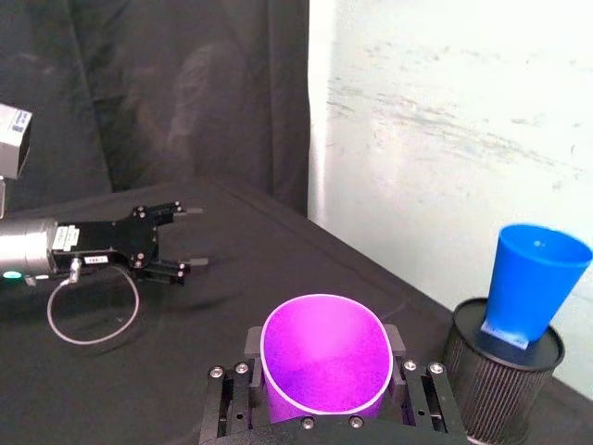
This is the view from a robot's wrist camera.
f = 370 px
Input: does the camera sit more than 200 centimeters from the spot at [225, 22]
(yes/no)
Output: No
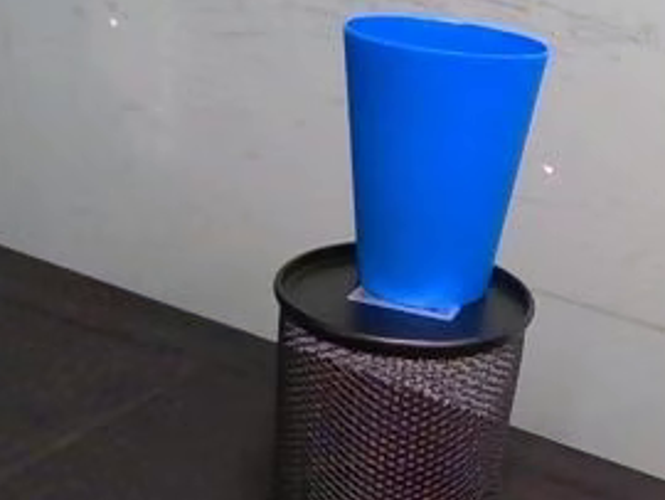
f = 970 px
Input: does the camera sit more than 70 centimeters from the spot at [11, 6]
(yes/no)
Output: Yes
